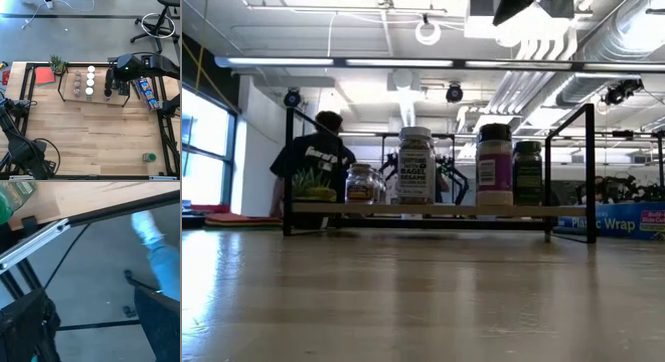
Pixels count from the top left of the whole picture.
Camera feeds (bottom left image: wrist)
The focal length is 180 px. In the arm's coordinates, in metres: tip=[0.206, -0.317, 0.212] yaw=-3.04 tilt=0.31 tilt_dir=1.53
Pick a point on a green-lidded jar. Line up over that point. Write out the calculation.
Green-lidded jar: pixel (0, 196)
Spot straight below the gripper: (84, 188)
Gap right in the picture: about -0.098 m
Gap up in the picture: about 0.015 m, ignoring height (the point only appears below the landing spot because of the viewpoint)
Picture right, in the arm's axes = (cos(yaw), sin(yaw)) = (cos(-3.04), sin(-3.04)) = (-0.995, -0.101)
Picture up, in the arm's axes = (-sin(yaw), cos(yaw)) = (0.101, -0.995)
Move = gap right * picture right + gap up * picture up = -0.098 * (-0.995, -0.101) + 0.015 * (0.101, -0.995) = (0.099, -0.005) m
Target = tip + move = (0.206, -0.317) + (0.099, -0.005) = (0.305, -0.322) m
Distance to move = sqrt(0.099^2 + (-0.005)^2) = 0.099 m
Lined up already (within 0.02 m)? 0.099 >= 0.02, so no
